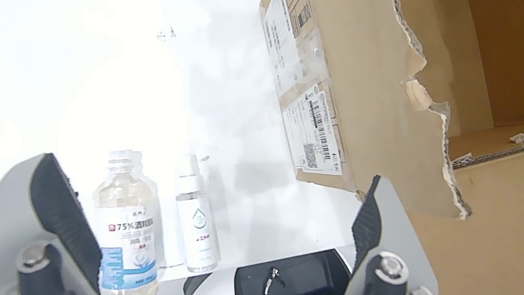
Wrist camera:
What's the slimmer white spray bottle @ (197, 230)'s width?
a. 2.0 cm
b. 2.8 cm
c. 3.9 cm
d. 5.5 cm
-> c
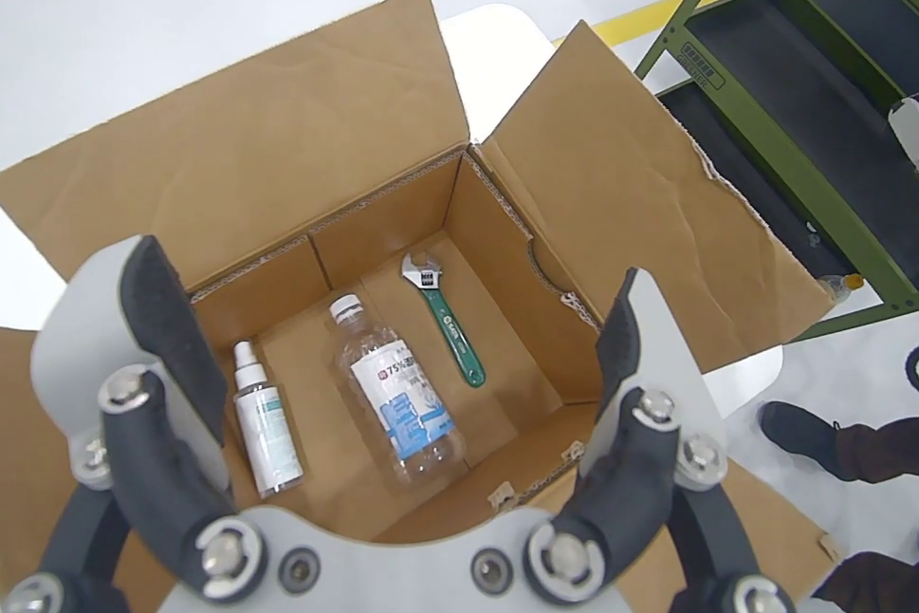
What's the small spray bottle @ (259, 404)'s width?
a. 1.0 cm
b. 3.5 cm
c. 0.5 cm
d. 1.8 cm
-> b
